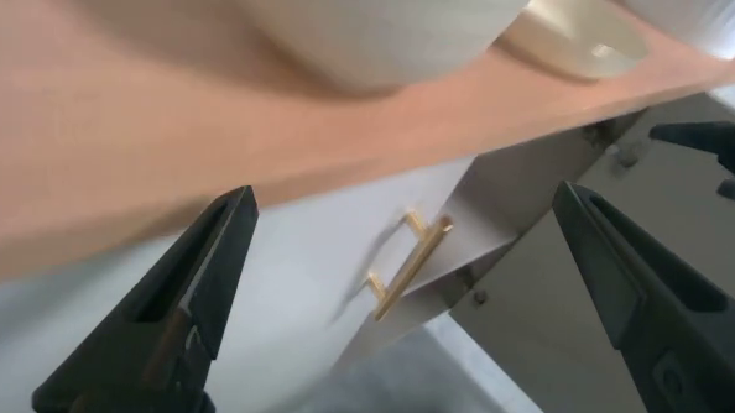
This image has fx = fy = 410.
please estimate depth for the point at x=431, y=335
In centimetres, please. Roughly 106.6 centimetres from the viewpoint.
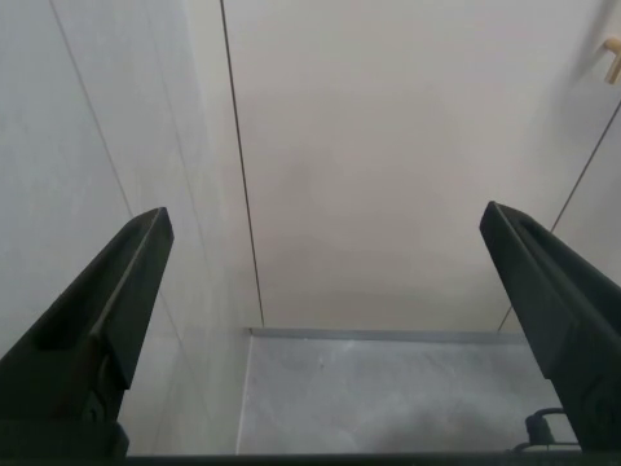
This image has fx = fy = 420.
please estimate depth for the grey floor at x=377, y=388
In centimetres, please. Roughly 80.0 centimetres from the viewpoint.
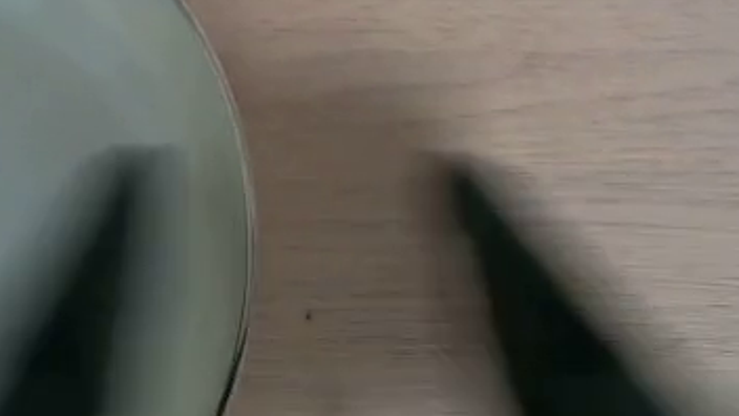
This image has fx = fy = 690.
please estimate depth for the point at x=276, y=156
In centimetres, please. Roughly 14.4 centimetres from the viewpoint.
